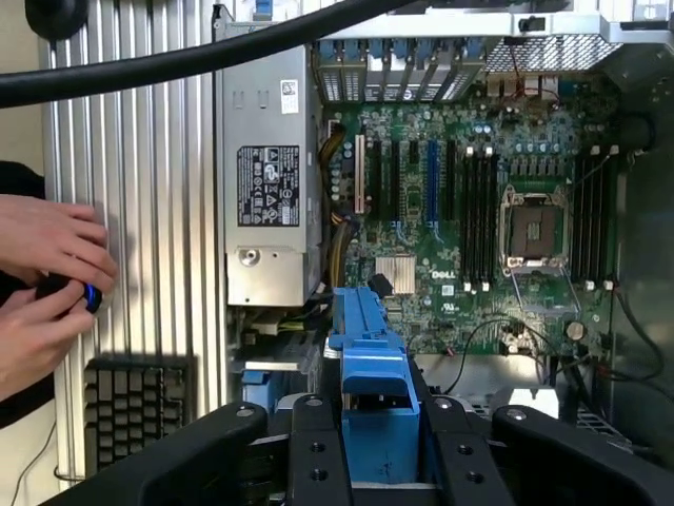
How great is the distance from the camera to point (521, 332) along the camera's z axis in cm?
47.1

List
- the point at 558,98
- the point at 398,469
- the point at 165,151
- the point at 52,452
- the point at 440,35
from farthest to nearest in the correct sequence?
the point at 52,452 → the point at 165,151 → the point at 558,98 → the point at 440,35 → the point at 398,469

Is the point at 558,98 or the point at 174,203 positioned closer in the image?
the point at 558,98

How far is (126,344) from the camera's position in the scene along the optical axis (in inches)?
20.66

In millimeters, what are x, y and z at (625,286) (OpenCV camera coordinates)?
(315, 31, 448)

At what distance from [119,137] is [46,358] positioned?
0.267 m

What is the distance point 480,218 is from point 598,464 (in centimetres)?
40.9

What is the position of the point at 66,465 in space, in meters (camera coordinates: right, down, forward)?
(-0.353, 0.272, 0.535)

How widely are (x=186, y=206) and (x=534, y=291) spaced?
425 millimetres

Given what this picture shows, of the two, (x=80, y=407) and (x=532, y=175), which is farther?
(x=80, y=407)

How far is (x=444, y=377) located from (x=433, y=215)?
7.64 inches

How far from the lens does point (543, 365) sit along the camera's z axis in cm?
49.6

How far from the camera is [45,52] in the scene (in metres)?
0.499

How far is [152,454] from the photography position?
85 mm

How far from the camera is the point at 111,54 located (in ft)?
1.618

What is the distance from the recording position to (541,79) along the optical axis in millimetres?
429

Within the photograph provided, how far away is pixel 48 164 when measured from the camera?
1.657 feet

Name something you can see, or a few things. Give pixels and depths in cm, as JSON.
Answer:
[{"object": "motherboard", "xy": [495, 210], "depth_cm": 46.6}, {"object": "disk", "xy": [375, 369], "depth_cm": 11.5}, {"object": "keyboard", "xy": [138, 405], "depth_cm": 48.6}]
